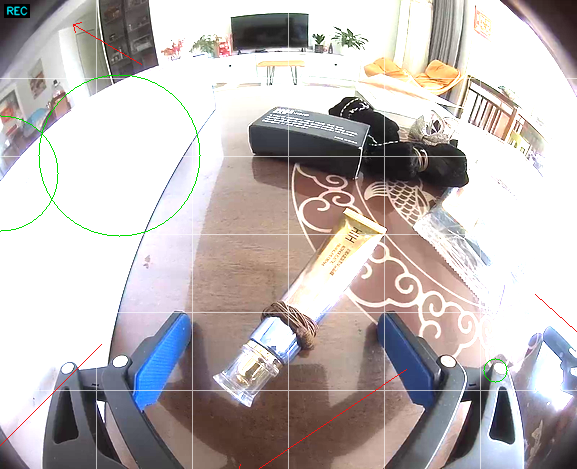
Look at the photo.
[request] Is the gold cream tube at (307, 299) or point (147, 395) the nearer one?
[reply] Point (147, 395).
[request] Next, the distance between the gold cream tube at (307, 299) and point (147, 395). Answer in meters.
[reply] 0.081 meters.
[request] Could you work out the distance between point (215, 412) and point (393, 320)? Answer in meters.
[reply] 0.100 meters.
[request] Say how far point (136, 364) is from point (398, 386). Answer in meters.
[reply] 0.124 meters.
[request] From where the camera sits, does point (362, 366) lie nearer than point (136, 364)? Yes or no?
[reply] No.
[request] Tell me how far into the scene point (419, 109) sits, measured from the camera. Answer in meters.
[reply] 0.288 meters.
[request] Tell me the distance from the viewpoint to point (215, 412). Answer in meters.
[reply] 0.087 meters.
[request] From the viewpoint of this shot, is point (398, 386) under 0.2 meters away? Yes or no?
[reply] Yes.
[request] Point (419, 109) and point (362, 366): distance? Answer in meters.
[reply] 0.423 meters.
